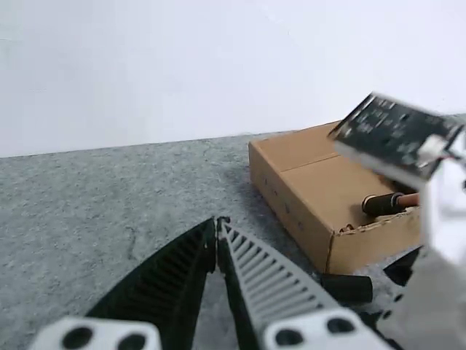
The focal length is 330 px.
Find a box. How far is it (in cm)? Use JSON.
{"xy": [314, 189], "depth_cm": 34.9}
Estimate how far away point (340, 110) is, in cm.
46.7
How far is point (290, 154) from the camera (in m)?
0.373
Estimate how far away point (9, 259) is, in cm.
29.7
